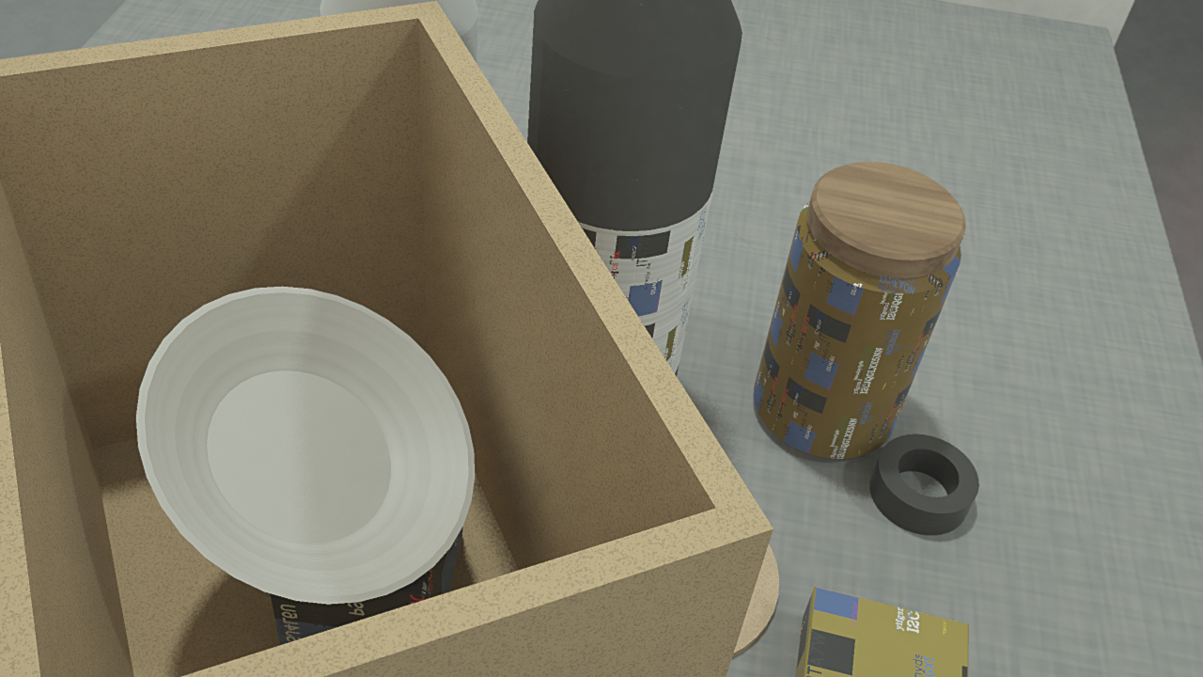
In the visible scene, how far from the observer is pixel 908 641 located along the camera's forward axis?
527 mm

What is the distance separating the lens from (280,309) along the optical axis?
49.8 centimetres

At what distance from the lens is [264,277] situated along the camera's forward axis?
565mm

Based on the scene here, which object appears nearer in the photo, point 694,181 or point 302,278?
point 694,181

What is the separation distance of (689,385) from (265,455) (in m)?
0.268

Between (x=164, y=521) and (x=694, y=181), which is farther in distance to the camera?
(x=164, y=521)

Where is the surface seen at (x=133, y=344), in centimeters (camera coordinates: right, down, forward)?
(-22.3, 0.3, 56.1)

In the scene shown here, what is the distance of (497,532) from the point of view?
0.581 m

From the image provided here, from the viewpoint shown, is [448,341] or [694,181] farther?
[448,341]

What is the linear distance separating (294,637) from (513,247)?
0.196m

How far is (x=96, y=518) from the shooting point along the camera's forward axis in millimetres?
518

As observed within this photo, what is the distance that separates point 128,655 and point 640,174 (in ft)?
0.993

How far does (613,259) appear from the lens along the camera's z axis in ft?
1.730

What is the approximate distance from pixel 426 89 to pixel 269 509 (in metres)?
0.193

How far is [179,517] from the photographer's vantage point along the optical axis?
0.425 meters

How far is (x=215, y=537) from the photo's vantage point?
0.434 meters

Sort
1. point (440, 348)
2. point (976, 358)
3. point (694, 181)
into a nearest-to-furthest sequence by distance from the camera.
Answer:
point (694, 181) < point (440, 348) < point (976, 358)

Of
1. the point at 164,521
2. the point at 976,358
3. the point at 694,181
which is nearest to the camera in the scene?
the point at 694,181

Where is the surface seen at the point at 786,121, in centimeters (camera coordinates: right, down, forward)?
(13.6, -16.0, 86.6)

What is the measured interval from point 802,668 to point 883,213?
0.698 feet

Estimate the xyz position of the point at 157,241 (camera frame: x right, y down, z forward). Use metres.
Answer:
(-0.199, -0.044, 0.526)

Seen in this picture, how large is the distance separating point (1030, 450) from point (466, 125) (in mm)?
376

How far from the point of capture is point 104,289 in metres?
0.532
